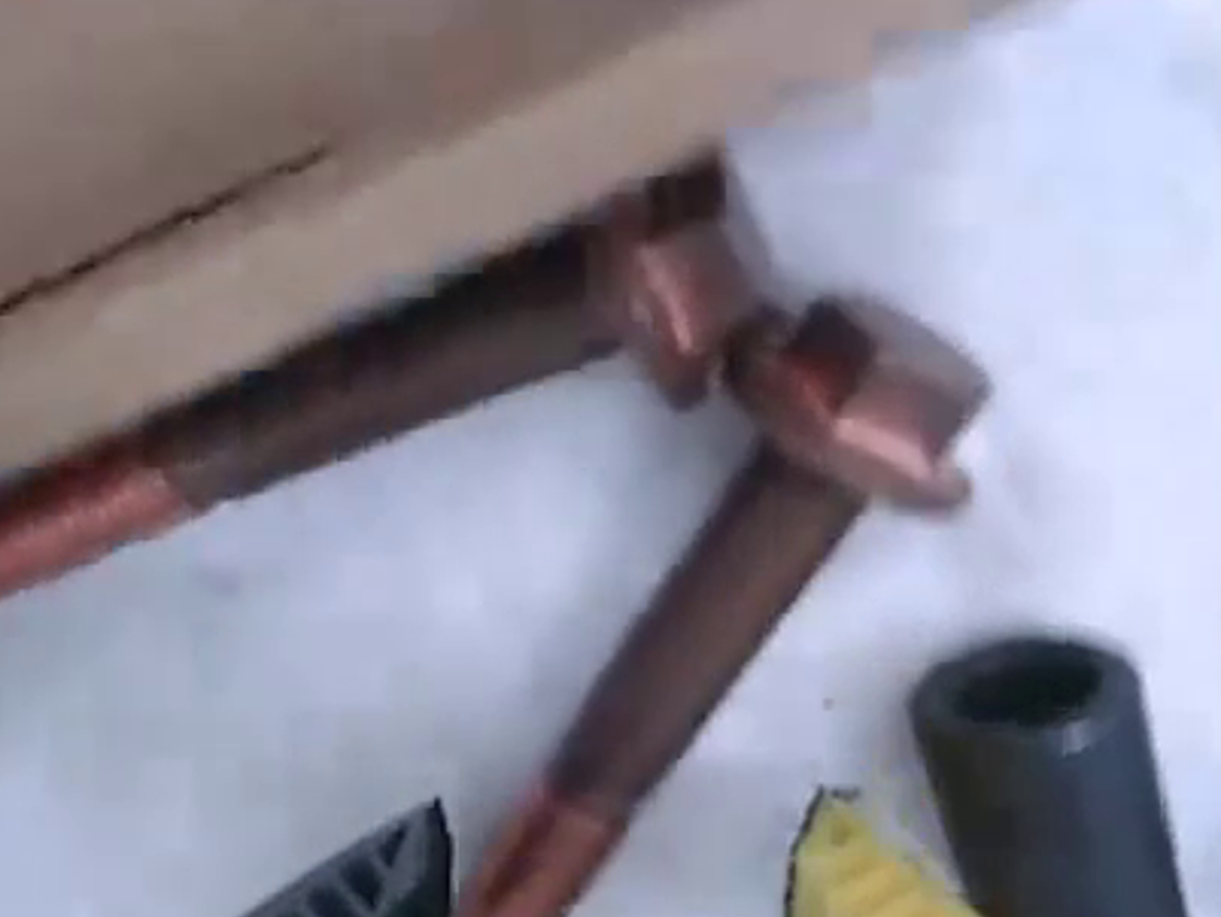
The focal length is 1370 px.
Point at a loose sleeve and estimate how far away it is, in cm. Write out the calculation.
Pixel: (1055, 836)
Endpoints: (957, 871), (1168, 826)
Apparent size = √((1168 − 957)² + (871 − 826)²) = 216 px
Real size ≈ 1.9 cm
Depth = focal length × real size ÷ apparent size = 1370 × 1.9 ÷ 216 = 12.1 cm
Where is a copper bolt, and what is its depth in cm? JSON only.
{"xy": [700, 630], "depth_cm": 12.1}
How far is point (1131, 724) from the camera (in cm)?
11.8
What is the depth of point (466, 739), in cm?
13.7
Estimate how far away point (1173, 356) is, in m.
0.118
